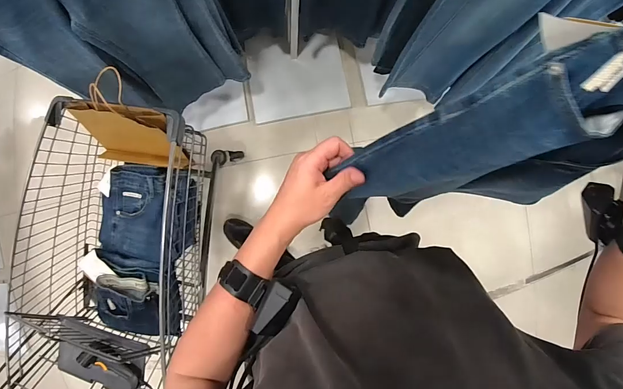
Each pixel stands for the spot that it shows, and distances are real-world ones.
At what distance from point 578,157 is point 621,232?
102mm

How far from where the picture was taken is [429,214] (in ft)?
4.907

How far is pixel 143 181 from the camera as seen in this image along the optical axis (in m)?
0.835

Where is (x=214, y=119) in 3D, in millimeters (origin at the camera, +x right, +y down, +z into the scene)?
(-408, -308, 1415)

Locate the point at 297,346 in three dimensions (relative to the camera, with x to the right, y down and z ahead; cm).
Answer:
(-1.5, 14.4, 31.3)

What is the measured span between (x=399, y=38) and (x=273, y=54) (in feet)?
2.249

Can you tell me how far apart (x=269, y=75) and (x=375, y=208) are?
2.388ft

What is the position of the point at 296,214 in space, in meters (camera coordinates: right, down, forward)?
(-0.017, 0.022, 0.389)

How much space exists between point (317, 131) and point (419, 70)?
59.2 cm

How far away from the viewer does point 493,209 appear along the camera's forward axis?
153.3 centimetres

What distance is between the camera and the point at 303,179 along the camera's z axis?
15.14 inches

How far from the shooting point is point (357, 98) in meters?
1.498

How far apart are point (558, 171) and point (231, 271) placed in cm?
40.8

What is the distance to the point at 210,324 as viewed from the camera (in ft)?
1.203

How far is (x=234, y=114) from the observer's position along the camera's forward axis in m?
1.437

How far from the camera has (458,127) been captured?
251mm

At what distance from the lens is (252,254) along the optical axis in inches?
15.23
